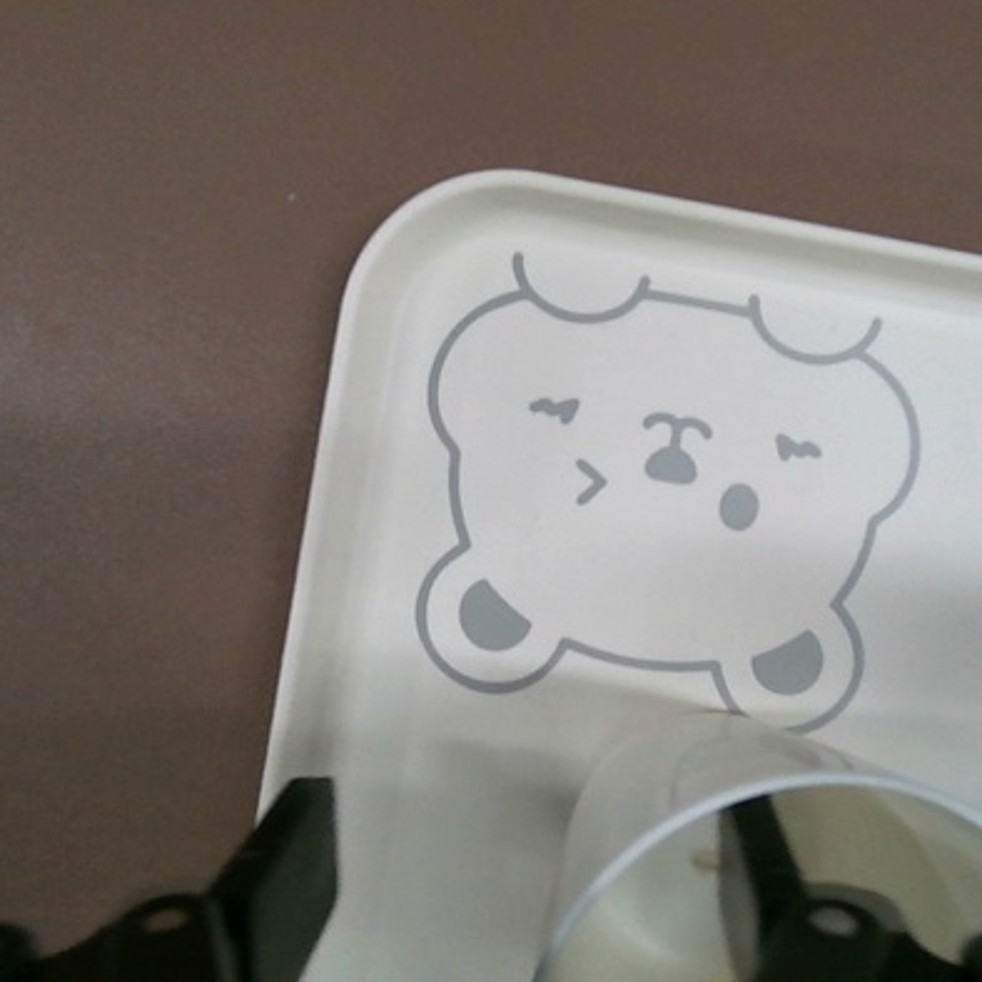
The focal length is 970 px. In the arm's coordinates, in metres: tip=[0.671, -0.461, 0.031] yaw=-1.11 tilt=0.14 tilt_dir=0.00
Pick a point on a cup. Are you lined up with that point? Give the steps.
Cup: at (636, 973)
Going straight down, the gripper lands at: (525, 857)
Offset right in the picture ≈ 0.020 m
Offset up in the picture ≈ -0.029 m
Picture right, in the arm's axes = (cos(yaw), sin(yaw)) = (cos(-1.11), sin(-1.11)) = (0.445, -0.896)
Picture up, in the arm's axes = (-sin(yaw), cos(yaw)) = (0.896, 0.445)
Move = offset right · picture right + offset up · picture up = 0.020 · (0.445, -0.896) + (-0.029) · (0.896, 0.445) = (-0.017, -0.031) m
New position = tip + move = (0.671, -0.461) + (-0.017, -0.031) = (0.654, -0.492) m
Length of the move = √((-0.017)² + (-0.031)²) = 0.035 m
Lined up (within 0.02 m)? 0.035 ≥ 0.02, so no
